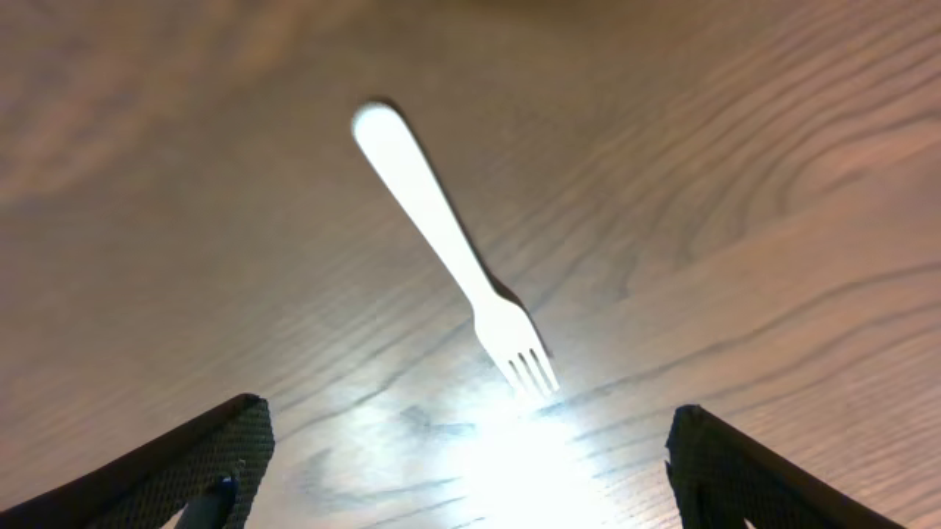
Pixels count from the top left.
Query: How far must the fingertips go to be at the white plastic fork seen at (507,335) (centimeters)?
Result: Measured from the fingertips, the white plastic fork is 14.1 centimeters away.
